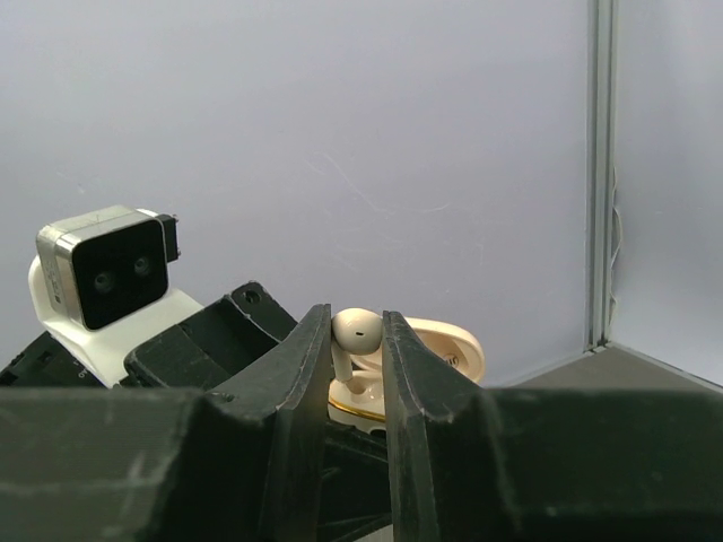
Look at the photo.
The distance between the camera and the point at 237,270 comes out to 56.9 centimeters.
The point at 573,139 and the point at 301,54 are 45.1 centimeters apart.
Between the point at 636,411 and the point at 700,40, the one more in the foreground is the point at 636,411.
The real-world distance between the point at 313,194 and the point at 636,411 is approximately 56.4 centimeters.
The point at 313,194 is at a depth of 58.0 centimeters.
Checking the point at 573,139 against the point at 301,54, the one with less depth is the point at 301,54.
